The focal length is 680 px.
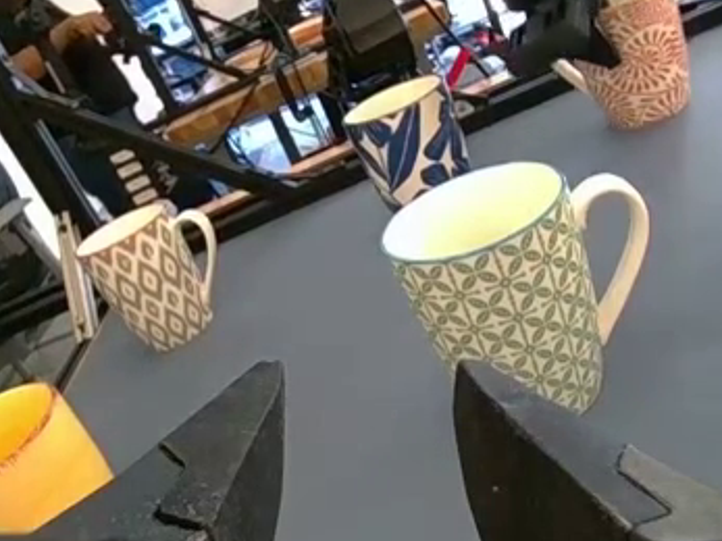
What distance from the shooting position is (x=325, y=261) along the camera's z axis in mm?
580

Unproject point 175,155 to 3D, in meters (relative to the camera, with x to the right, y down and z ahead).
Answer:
(-0.222, -0.138, 0.799)

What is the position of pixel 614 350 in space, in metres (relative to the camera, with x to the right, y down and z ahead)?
(0.128, 0.041, 0.347)

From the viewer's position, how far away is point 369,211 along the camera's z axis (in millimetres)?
640

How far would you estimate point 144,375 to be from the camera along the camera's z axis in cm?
53.3

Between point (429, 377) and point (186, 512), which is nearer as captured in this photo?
point (186, 512)

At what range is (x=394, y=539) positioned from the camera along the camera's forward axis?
0.298 m

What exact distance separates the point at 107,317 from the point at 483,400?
652 mm

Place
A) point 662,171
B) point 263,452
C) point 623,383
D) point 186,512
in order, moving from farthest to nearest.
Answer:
1. point 662,171
2. point 623,383
3. point 263,452
4. point 186,512

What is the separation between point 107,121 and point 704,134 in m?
0.624

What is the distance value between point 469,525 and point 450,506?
0.048 ft

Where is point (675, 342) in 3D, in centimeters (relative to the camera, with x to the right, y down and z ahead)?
(15.3, 3.5, 33.6)

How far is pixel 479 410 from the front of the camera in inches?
3.66

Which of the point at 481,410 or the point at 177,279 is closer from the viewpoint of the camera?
the point at 481,410

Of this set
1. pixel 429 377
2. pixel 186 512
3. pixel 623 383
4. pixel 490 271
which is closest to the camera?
pixel 186 512

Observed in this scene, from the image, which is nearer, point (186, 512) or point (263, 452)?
point (186, 512)

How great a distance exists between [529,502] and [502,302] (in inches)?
8.07

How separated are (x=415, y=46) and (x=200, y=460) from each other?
66.9 cm

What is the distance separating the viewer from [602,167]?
0.528 m

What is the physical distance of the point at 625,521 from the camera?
0.061m

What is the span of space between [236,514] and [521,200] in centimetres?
26.6

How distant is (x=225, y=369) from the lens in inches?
19.15

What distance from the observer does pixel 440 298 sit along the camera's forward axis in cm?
28.4
